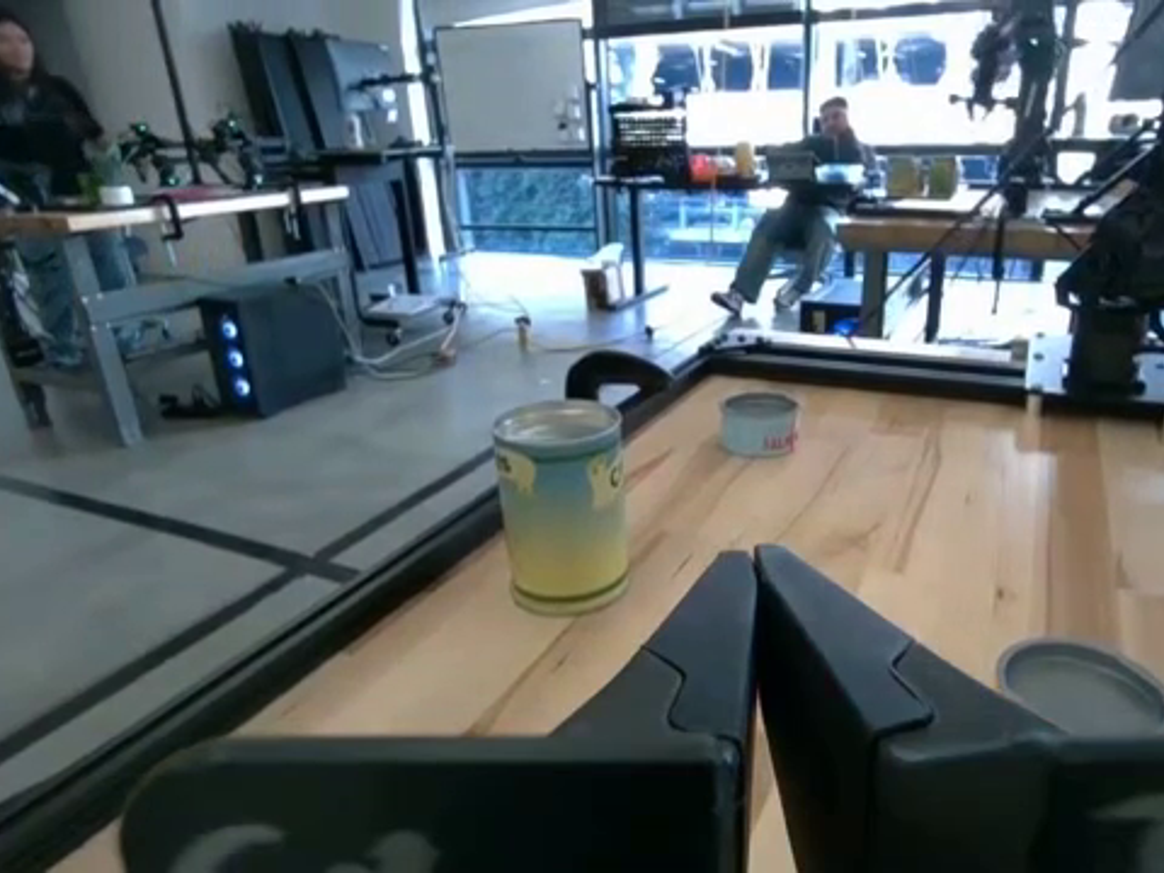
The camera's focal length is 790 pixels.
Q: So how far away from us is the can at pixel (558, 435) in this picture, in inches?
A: 15.7 inches
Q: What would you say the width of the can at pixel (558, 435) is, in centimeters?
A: 6.3 centimeters
